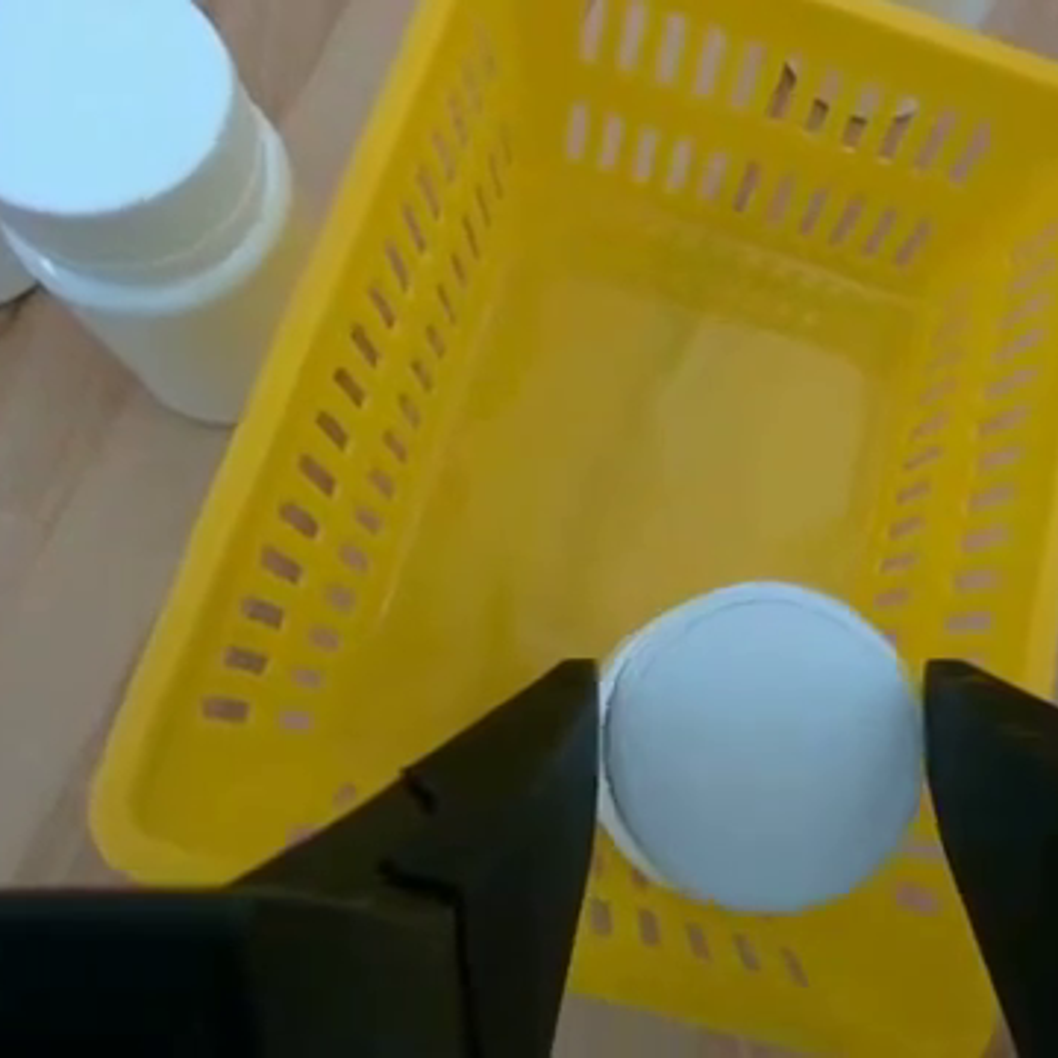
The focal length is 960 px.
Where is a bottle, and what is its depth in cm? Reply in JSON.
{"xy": [95, 119], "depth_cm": 11.5}
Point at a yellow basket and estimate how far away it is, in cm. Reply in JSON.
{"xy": [692, 357], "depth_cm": 19.5}
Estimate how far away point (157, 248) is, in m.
0.123
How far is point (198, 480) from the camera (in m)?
0.179
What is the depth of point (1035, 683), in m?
0.128
